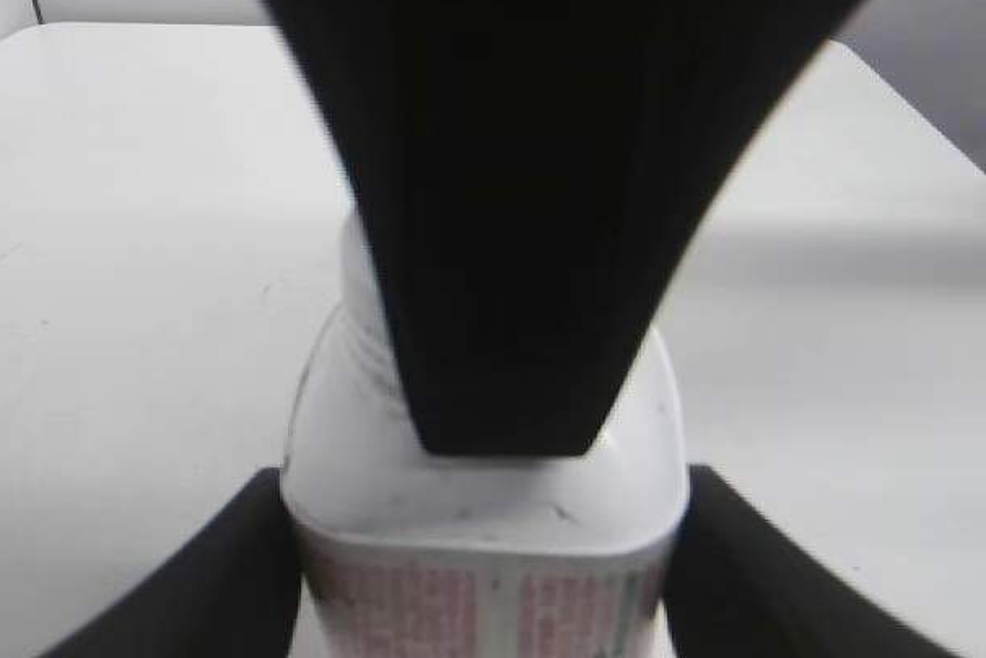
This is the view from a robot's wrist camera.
Along the camera's viewing axis, the bottle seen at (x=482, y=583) is 0.099 m out.
